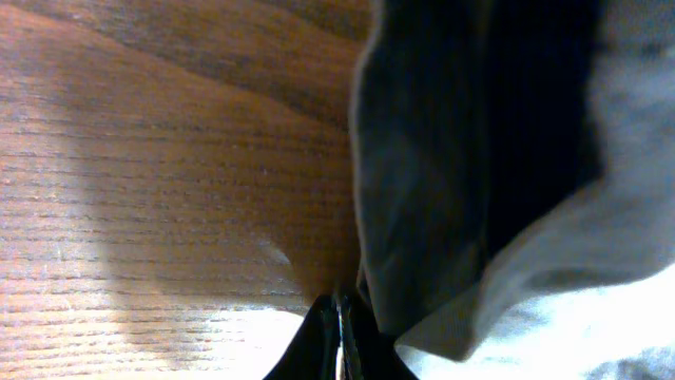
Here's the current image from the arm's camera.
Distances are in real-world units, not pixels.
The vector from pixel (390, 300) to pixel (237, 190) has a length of 0.050 m.
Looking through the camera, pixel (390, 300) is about 0.094 m away.
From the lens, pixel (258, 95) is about 0.076 m away.
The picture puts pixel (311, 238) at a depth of 0.090 m.
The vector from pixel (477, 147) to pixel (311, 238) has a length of 0.048 m.
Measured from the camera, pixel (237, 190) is 0.082 m away.
